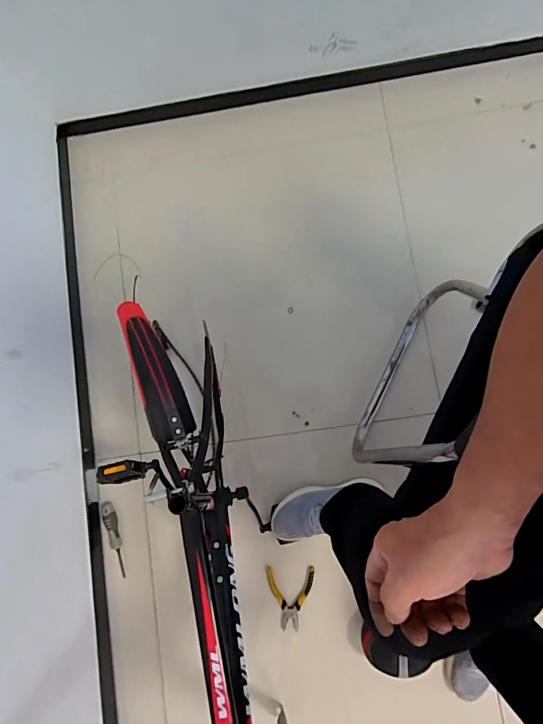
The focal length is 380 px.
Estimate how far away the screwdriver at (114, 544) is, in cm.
97.3
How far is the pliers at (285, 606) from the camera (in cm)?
94.5
